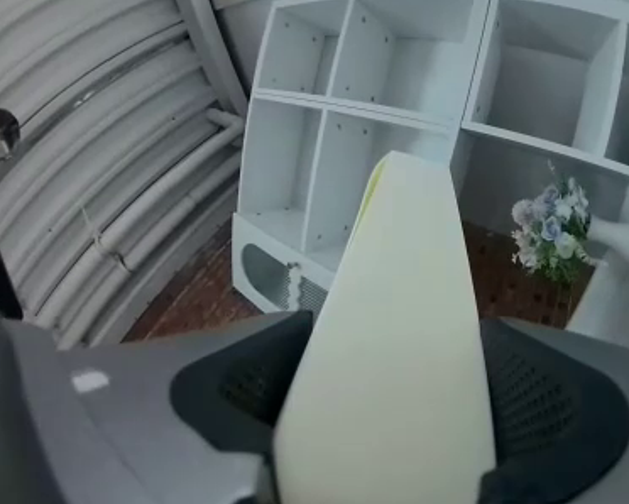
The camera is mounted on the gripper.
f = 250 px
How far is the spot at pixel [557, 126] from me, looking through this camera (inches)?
17.7
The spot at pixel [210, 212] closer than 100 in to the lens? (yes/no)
Yes.
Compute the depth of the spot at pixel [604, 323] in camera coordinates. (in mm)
376
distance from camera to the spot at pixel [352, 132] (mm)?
636
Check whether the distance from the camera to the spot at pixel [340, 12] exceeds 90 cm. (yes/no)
No.
